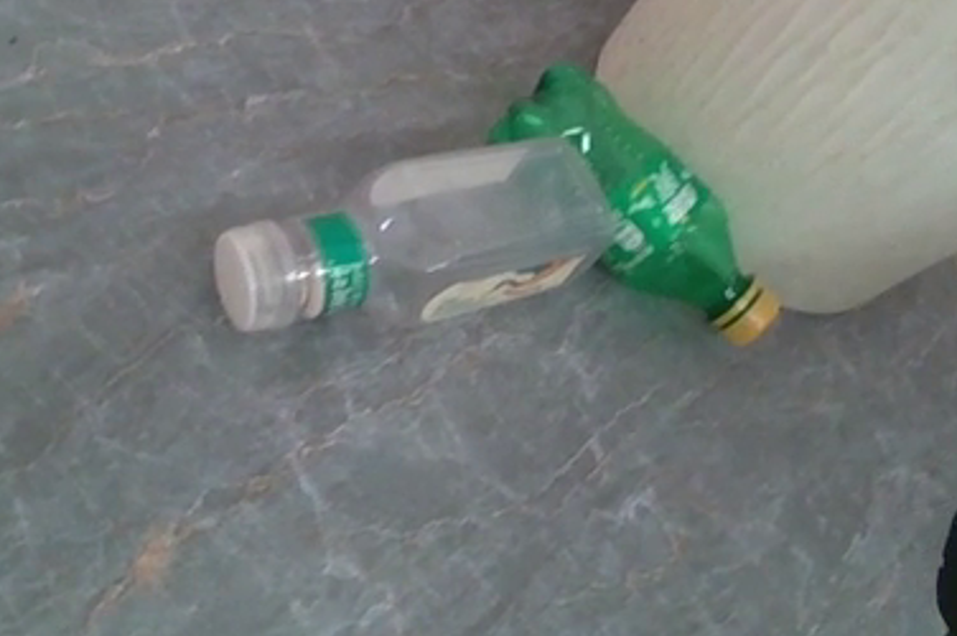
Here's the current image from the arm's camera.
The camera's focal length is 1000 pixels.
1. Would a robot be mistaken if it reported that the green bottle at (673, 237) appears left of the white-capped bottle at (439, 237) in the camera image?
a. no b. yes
b. yes
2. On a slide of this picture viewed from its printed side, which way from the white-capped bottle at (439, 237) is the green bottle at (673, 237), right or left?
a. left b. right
b. right
